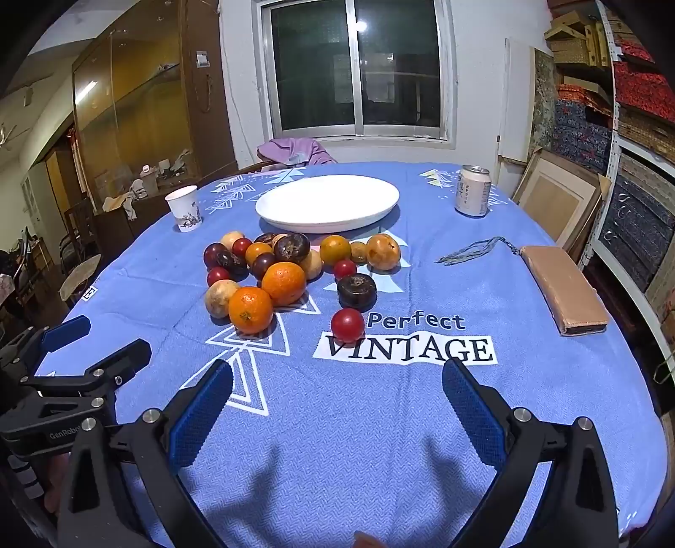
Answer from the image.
The estimated width of the small red tomato at (348, 326) is 3 centimeters.
Between the small red tomato at (348, 326) and the white oval plate at (324, 204), the one lying at greater depth is the white oval plate.
The distance from the camera to the drink can at (474, 183) is 39 centimeters.
